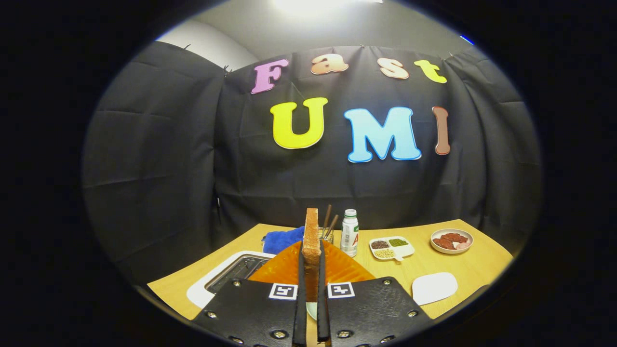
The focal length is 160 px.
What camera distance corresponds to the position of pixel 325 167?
0.747 m

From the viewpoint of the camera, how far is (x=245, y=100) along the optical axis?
0.827 metres

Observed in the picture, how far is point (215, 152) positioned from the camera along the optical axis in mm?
896

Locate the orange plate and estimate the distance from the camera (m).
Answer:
(284, 267), 0.092 m

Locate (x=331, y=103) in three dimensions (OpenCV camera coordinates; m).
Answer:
(0.091, -0.442, 0.712)

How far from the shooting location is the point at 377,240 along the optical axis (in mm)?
576

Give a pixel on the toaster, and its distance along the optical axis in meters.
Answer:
(226, 274), 0.208 meters

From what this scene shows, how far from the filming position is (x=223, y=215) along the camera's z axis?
3.055 ft

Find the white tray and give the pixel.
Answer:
(434,287)

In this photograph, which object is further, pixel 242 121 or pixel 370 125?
pixel 242 121

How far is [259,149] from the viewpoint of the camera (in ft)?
2.673

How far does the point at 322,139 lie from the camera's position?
2.425 ft

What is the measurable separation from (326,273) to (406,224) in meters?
0.793

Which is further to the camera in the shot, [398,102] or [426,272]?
[398,102]

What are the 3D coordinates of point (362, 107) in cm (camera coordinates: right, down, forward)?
(24.0, -40.6, 67.4)

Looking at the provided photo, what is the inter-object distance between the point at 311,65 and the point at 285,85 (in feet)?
0.749

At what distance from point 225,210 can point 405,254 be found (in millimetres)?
1033

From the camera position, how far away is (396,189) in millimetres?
676

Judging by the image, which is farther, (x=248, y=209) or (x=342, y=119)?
(x=248, y=209)

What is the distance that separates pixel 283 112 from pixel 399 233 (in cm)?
91.9
